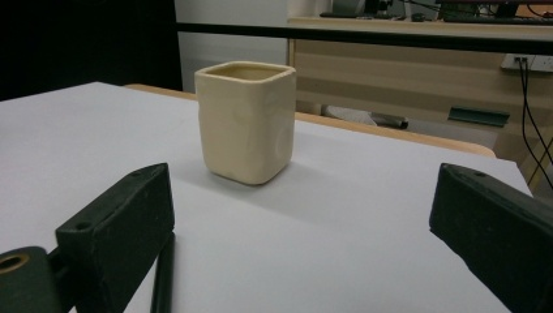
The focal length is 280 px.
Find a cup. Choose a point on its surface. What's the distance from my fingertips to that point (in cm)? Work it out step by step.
Where the fingertips would meet: at (298, 172), depth: about 11.2 cm
Cup: at (244, 89), depth: about 23.4 cm
Forward = object depth - fingertip depth = 23.4 - 11.2 = 12.2 cm
Right of the fingertips: about -3.5 cm
Down from the fingertips: about -6.2 cm
Total distance = sqrt(forward^2 + right^2 + down^2) = sqrt(12.2^2 + (-3.5)^2 + (-6.2)^2) = 14.1 cm
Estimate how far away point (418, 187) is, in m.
0.290
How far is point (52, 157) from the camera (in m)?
0.335
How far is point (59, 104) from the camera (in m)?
0.516
